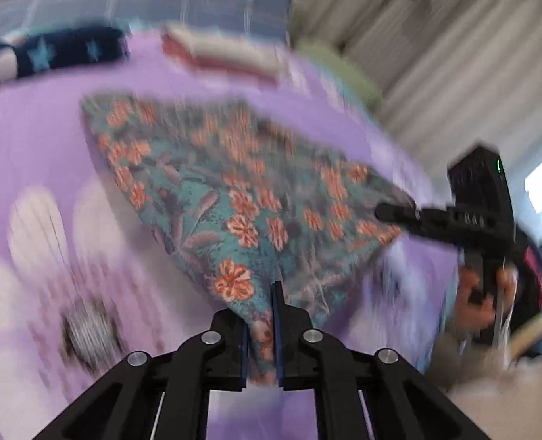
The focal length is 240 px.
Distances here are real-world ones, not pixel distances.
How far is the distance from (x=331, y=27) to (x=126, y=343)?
5.538ft

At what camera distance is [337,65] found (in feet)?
3.41

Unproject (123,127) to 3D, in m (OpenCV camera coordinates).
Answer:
(-0.133, -0.086, 0.182)

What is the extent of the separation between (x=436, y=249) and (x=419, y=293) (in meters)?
0.16

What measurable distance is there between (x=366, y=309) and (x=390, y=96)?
1.26 m

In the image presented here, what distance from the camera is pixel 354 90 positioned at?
1012 millimetres

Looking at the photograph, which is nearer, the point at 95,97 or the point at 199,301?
the point at 199,301

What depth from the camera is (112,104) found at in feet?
0.64

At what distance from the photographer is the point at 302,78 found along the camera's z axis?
2.347ft

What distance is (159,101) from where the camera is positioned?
0.760 feet

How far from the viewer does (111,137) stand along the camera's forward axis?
17.0cm

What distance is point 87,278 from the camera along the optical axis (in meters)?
0.13

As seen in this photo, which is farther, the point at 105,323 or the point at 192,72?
the point at 192,72

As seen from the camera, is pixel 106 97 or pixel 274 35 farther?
pixel 274 35

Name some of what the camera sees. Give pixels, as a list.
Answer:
- purple bedsheet (18,149)
- blue plaid pillow (185,2)

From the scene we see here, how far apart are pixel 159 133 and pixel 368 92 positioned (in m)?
1.10

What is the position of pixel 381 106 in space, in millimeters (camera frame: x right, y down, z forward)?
(600, -617, 1131)

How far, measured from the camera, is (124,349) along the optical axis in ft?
0.38
